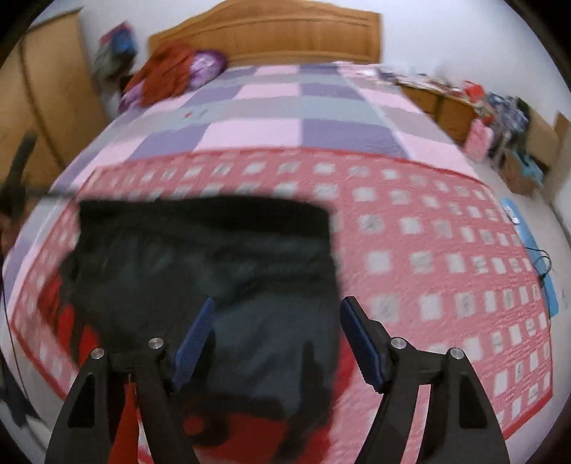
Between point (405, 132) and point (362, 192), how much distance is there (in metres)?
0.432

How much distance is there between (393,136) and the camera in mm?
561

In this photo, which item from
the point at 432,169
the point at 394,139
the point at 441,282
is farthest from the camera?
the point at 394,139

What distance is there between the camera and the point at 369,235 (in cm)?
33.8

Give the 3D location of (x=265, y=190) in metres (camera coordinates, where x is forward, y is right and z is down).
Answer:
(0.421, -0.027, -0.097)

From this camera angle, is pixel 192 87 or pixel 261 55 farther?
pixel 261 55

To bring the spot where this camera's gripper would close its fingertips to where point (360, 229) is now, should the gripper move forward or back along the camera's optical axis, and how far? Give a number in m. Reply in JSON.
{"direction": "forward", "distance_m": 0.217}

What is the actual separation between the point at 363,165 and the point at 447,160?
13.74 inches

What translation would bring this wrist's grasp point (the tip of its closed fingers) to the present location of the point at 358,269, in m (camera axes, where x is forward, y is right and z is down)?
(0.174, 0.115, 0.008)

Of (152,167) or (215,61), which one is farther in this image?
(215,61)

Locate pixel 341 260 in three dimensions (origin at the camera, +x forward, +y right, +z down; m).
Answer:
(0.315, 0.093, 0.031)

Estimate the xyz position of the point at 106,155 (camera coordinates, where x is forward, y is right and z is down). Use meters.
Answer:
(0.675, -0.756, -0.366)

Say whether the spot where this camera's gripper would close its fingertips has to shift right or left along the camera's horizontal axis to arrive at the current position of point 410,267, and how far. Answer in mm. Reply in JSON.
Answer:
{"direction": "right", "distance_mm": 205}

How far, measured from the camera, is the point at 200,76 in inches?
41.02

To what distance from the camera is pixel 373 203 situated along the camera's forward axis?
38.2cm

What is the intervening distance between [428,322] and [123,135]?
1.289m

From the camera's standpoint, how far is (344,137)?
0.544 meters

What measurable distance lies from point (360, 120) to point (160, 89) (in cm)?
124.7

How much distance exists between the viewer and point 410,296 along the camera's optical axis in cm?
26.6

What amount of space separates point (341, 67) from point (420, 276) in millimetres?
1628

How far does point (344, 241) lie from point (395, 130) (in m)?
0.539

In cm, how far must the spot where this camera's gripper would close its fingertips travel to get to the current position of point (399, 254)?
26.5

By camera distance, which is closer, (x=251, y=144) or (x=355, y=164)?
(x=355, y=164)

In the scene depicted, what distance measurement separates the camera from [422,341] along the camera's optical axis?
223mm

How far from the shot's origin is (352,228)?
34.8 cm

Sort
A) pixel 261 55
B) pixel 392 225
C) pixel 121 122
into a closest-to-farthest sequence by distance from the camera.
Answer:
1. pixel 392 225
2. pixel 121 122
3. pixel 261 55

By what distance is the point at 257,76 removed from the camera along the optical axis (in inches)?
44.14
